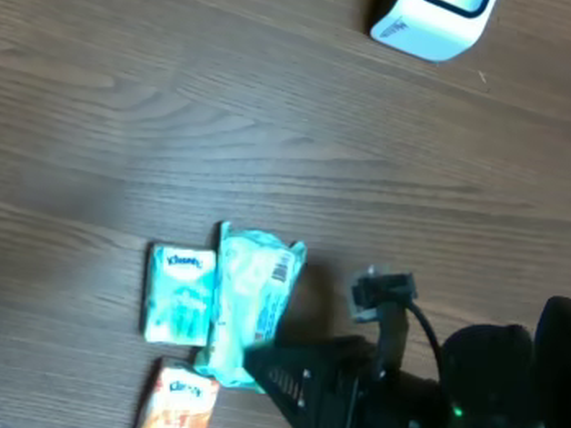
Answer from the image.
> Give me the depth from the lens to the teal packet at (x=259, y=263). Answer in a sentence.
The depth of the teal packet at (x=259, y=263) is 443 mm.
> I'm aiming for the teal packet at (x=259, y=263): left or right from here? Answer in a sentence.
To grasp the teal packet at (x=259, y=263), the jaws have to slide right.
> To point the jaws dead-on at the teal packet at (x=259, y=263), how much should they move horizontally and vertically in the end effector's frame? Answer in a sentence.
Aligning the claw with the teal packet at (x=259, y=263) in the gripper frame takes 23 mm to the right and 216 mm down.
